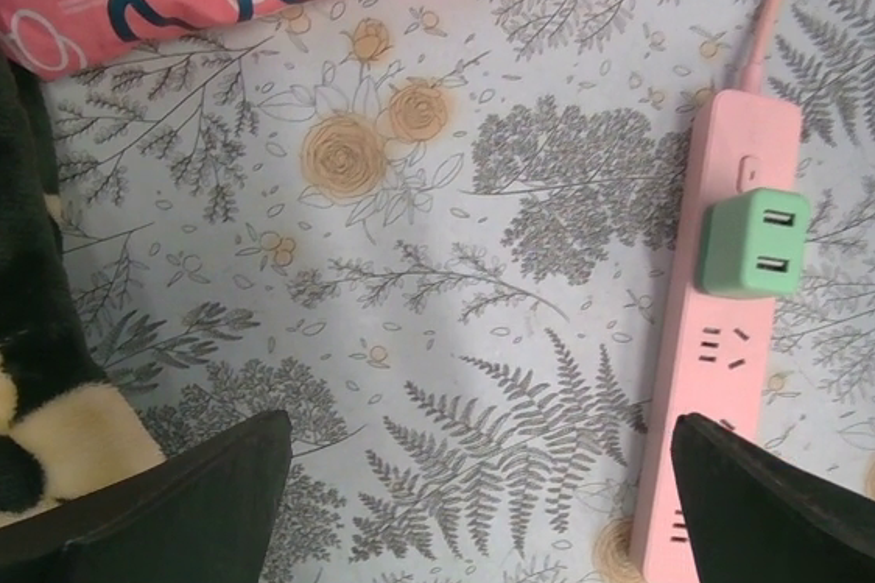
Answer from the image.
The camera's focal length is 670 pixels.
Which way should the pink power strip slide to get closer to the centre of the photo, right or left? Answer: Left.
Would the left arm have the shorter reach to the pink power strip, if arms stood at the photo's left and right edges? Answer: No.
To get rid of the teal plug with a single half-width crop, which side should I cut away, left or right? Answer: Right.
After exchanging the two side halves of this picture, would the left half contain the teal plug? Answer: Yes.
